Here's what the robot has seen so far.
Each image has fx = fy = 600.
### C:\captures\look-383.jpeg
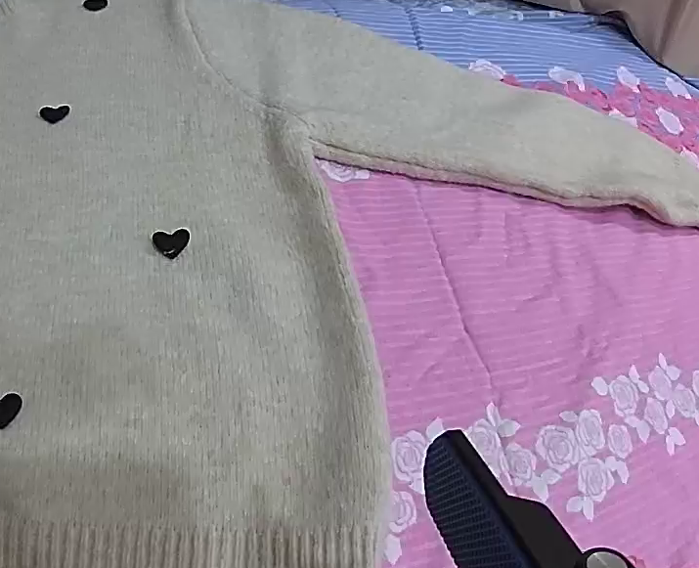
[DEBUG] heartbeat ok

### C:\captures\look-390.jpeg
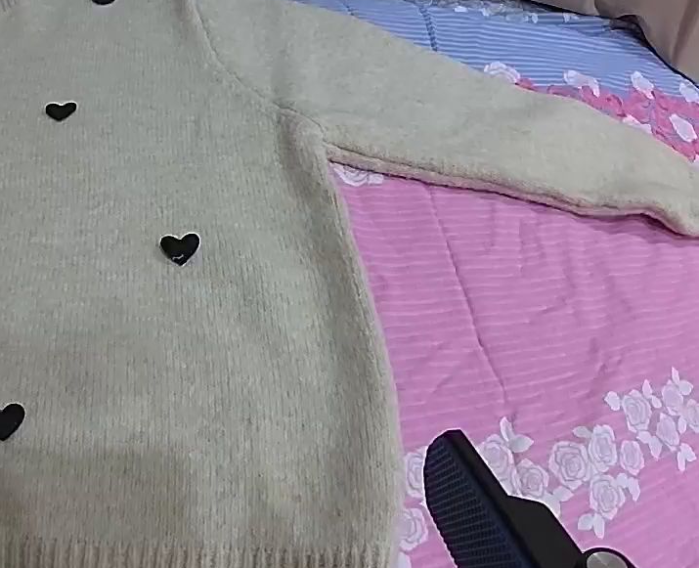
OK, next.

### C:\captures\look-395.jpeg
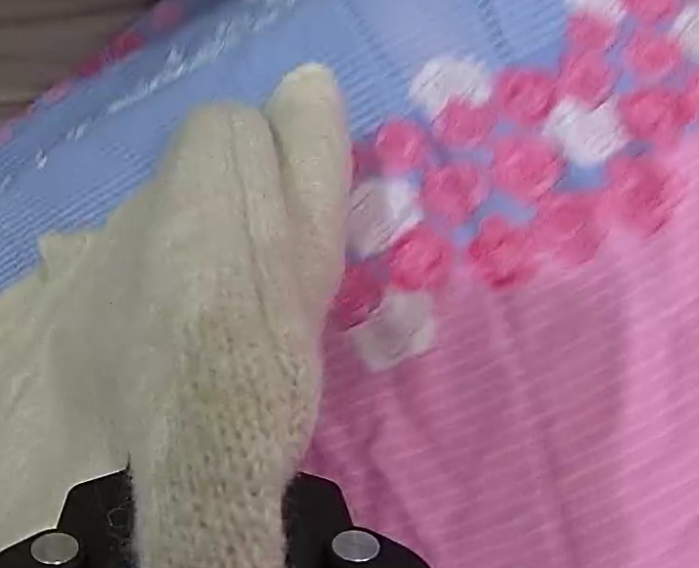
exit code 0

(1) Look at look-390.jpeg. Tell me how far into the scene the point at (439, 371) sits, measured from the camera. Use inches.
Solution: About 9.8 in
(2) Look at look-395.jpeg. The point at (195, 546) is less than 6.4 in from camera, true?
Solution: Yes
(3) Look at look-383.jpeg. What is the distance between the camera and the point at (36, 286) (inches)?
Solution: About 9.0 in
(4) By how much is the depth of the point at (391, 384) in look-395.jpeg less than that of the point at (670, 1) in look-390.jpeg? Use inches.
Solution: 11.5 in
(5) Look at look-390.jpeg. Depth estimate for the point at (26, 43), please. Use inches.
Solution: About 11.3 in
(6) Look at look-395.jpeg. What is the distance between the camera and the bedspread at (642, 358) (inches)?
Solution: About 8.2 in
